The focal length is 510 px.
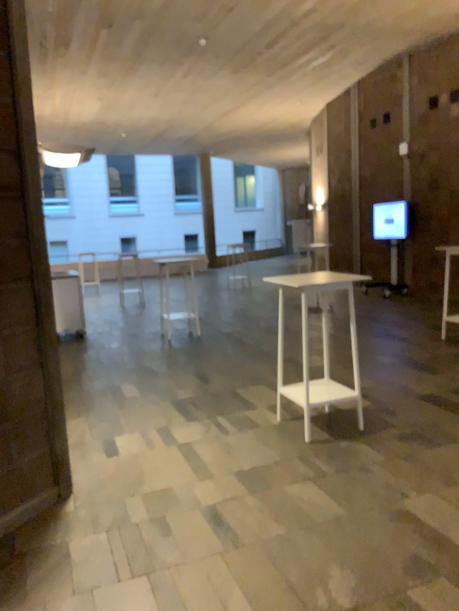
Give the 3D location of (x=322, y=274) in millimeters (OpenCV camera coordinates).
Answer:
(731, -189, 3992)

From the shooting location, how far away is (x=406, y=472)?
3.21m

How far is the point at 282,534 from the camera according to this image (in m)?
2.64

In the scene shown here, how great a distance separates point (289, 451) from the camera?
11.9ft

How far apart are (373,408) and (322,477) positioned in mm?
1286

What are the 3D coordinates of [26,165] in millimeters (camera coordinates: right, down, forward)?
(-1133, -753, 2885)

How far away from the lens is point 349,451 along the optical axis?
11.7ft

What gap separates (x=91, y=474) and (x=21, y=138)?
2160 millimetres

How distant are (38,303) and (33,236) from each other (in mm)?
384

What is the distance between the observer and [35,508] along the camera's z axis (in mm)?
2973

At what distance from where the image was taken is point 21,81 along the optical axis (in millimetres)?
2881

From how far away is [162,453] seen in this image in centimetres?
369

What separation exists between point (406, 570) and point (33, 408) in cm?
214

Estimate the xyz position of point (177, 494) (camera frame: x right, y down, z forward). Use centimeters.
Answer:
(-31, 118, 311)

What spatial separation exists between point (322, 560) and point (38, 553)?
1422 mm

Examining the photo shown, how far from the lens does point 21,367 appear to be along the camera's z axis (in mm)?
2930

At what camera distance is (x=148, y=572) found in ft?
7.90

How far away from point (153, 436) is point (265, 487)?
3.87 feet
